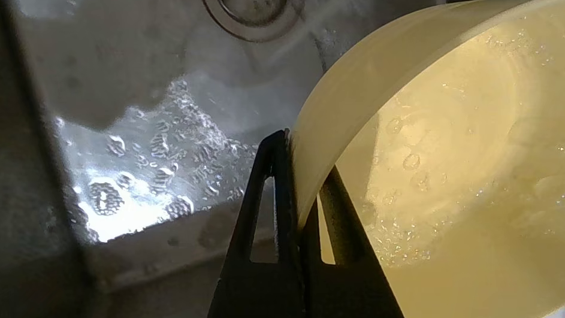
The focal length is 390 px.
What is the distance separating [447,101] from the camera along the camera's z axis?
156 millimetres

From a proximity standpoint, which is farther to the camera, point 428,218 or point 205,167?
point 205,167

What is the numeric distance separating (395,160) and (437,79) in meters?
0.035

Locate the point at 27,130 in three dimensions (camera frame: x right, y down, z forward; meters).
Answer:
(-0.220, -0.025, 0.318)

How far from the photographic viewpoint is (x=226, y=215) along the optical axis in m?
0.417

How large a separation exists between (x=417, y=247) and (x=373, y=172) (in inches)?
1.55

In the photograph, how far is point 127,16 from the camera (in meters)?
0.375

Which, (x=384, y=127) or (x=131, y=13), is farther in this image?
(x=131, y=13)

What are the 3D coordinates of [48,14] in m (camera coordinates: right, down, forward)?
(-0.220, -0.136, 0.349)

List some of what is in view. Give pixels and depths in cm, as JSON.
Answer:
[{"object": "bowl wall", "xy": [464, 182], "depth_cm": 17.2}]

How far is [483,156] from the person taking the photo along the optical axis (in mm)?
168

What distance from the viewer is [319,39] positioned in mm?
444

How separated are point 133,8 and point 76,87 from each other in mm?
97

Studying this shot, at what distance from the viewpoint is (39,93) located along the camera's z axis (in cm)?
35.0

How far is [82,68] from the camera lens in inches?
14.28

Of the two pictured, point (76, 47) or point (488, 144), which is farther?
point (76, 47)

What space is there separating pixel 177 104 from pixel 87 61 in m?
0.094

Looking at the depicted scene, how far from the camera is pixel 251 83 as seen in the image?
0.421 metres
